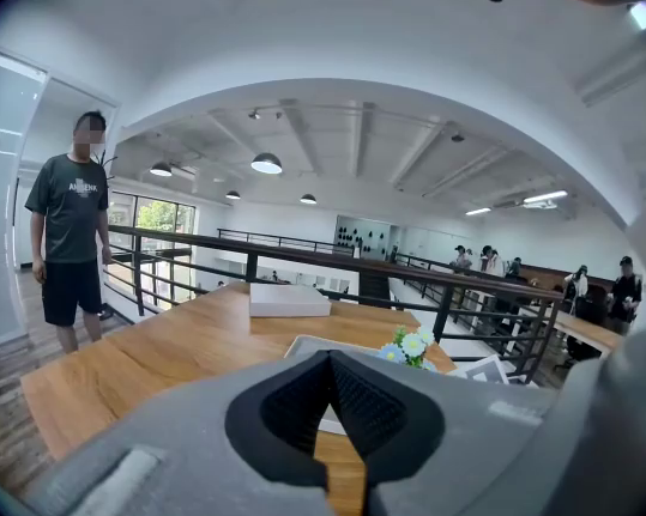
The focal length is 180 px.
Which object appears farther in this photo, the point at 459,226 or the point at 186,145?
the point at 459,226

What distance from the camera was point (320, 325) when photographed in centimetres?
68.4

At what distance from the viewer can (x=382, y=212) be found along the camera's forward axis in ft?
23.472

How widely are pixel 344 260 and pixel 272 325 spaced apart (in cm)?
61.6

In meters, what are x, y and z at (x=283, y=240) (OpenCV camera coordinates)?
(-1.737, -0.792, 7.842)

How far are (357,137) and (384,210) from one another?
3689 millimetres

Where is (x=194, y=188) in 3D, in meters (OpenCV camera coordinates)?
(-3.863, -2.097, 4.672)

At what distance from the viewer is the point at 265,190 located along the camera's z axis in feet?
24.194

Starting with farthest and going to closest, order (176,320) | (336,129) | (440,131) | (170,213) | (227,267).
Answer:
(227,267), (170,213), (336,129), (440,131), (176,320)

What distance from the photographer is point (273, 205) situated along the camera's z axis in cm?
758.1

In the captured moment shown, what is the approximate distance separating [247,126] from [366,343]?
17.556 ft

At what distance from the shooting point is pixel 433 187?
5611 millimetres

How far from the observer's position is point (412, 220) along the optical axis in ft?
22.855

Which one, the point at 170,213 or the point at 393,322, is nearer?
the point at 393,322

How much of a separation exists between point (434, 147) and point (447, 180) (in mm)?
1573

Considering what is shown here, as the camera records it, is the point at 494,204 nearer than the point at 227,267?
Yes

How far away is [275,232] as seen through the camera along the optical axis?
7.799 m

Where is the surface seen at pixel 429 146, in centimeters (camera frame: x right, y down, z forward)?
(258.9, -278.1, 364.1)

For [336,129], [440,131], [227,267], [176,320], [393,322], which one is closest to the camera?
[176,320]

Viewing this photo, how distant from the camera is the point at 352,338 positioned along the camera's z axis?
0.613m

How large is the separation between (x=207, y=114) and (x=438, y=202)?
8.269 meters

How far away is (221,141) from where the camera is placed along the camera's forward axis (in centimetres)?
450.0

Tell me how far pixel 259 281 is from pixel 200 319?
2.092 feet
